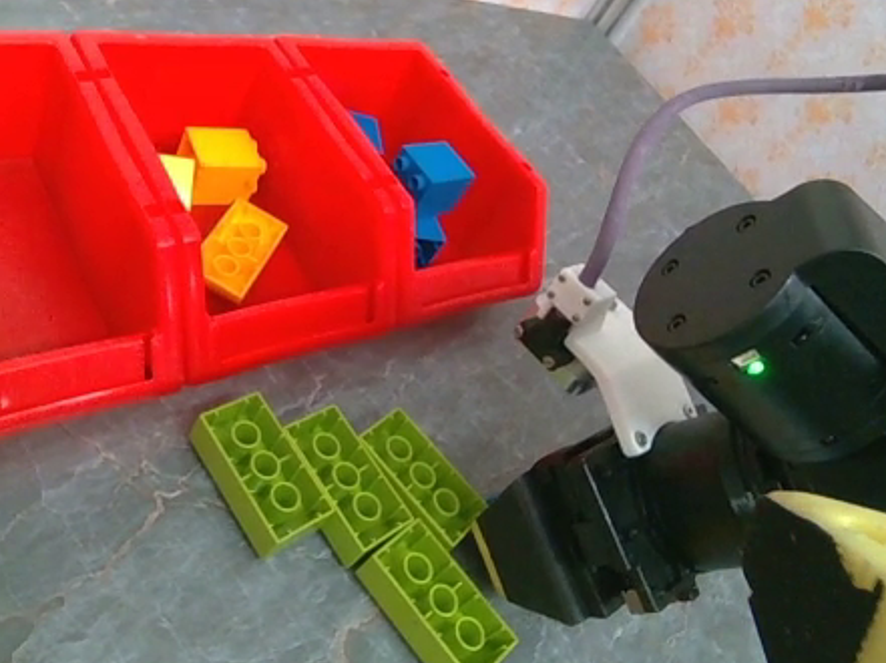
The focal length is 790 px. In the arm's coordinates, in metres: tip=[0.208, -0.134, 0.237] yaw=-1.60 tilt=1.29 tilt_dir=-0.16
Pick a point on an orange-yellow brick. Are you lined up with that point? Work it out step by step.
Orange-yellow brick: at (248, 234)
Going straight down, the gripper lands: below the image
Offset right in the image: about 0.029 m
Offset up in the image: about 0.269 m
Image right, in the arm's axes = (cos(yaw), sin(yaw)) = (cos(-1.60), sin(-1.60)) = (-0.029, -1.000)
Image up, in the arm's axes = (-sin(yaw), cos(yaw)) = (1.000, -0.029)
Move = offset right * image right + offset up * image up = 0.029 * (-0.029, -1.000) + 0.269 * (1.000, -0.029) = (0.268, -0.037) m
Target = tip + move = (0.208, -0.134) + (0.268, -0.037) = (0.476, -0.171) m
Distance to move = sqrt(0.268^2 + (-0.037)^2) = 0.271 m
Lined up (within 0.02 m)? 0.271 >= 0.02, so no
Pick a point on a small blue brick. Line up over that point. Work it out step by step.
Small blue brick: at (430, 171)
Going straight down, the gripper lands: below the image
Offset right in the image: about 0.120 m
Offset up in the image: about 0.316 m
Image right, in the arm's axes = (cos(yaw), sin(yaw)) = (cos(-1.60), sin(-1.60)) = (-0.029, -1.000)
Image up, in the arm's axes = (-sin(yaw), cos(yaw)) = (1.000, -0.029)
Move = offset right * image right + offset up * image up = 0.120 * (-0.029, -1.000) + 0.316 * (1.000, -0.029) = (0.313, -0.129) m
Target = tip + move = (0.208, -0.134) + (0.313, -0.129) = (0.521, -0.263) m
Distance to move = sqrt(0.313^2 + (-0.129)^2) = 0.339 m
Already lined up (within 0.02 m)? 0.339 >= 0.02, so no
